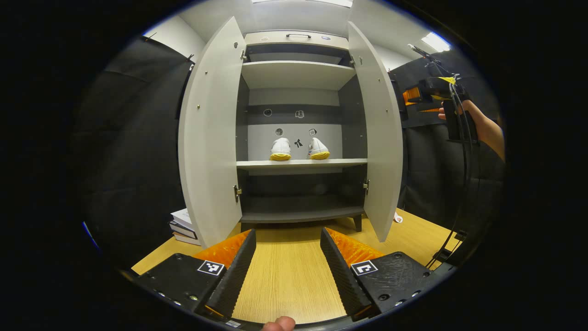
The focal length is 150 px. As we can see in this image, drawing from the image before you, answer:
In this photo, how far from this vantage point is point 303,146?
27.89 inches

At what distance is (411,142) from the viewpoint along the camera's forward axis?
0.850 meters

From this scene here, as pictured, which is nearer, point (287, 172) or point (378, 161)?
point (378, 161)

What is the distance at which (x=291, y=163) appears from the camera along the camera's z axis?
443 millimetres

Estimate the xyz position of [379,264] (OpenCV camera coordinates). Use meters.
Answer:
(0.056, 0.071, 0.063)

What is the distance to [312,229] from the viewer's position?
1.791 ft

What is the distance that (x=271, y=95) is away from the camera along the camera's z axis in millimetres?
660

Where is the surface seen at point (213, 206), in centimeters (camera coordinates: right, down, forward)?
(-16.6, 9.2, 26.7)

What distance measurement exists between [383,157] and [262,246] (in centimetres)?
49.5

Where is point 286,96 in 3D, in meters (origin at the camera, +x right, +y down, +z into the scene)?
(-0.031, -0.412, 0.666)

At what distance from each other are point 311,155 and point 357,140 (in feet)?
0.760

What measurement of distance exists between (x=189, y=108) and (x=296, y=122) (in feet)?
1.844

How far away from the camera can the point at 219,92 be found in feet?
0.926

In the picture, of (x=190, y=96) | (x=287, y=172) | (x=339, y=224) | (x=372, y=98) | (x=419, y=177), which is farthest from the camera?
(x=419, y=177)

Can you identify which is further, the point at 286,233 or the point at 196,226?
the point at 286,233

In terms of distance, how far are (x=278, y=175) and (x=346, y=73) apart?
613mm

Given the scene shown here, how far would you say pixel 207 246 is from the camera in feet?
0.669

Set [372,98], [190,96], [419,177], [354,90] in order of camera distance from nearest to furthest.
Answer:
[190,96] → [372,98] → [354,90] → [419,177]

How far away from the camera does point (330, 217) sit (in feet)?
1.449

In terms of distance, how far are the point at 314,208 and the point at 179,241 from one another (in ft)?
1.864

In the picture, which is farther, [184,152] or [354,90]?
[354,90]

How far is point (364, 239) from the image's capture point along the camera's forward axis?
1.403 ft

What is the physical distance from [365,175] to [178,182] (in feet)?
3.354
